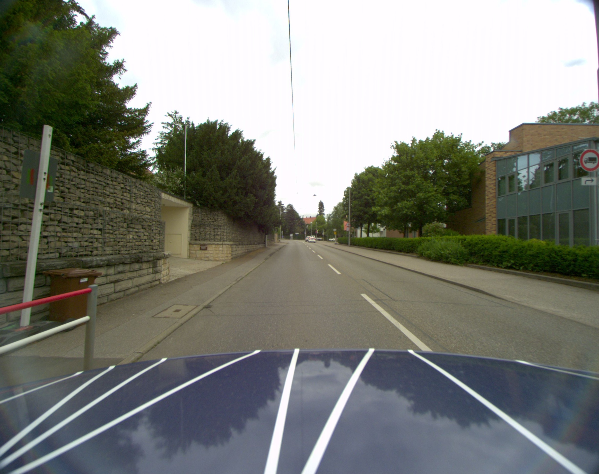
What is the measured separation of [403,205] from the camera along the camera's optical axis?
19.6 metres

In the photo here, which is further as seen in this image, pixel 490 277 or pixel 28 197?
pixel 490 277

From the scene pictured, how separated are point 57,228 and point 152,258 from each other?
267 cm

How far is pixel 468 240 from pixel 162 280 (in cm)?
1345

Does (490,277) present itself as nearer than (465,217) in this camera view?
Yes

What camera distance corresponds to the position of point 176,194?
11901 millimetres

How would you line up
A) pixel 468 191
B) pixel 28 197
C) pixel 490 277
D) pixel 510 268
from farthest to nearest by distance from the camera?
1. pixel 468 191
2. pixel 510 268
3. pixel 490 277
4. pixel 28 197

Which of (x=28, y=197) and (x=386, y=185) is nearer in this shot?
(x=28, y=197)

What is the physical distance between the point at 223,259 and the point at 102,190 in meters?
8.19

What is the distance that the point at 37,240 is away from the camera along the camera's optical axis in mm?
3225

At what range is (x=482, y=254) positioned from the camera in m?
10.5

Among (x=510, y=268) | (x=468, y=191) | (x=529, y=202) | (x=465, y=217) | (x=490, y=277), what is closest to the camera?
(x=490, y=277)

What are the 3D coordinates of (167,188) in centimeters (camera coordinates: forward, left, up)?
(1142, 689, 252)

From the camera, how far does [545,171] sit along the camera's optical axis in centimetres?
1273

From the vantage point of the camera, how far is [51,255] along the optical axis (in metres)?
3.73

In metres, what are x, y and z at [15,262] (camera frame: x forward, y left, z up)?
(3.27, 4.27, -0.39)

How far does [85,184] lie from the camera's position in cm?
456

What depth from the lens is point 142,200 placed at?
20.4 ft

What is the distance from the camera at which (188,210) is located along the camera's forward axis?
39.7ft

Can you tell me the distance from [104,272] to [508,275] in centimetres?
1291

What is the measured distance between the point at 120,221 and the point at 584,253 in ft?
43.2

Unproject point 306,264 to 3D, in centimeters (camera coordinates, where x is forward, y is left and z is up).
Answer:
(1206, -36, -150)

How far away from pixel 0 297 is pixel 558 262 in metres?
13.4
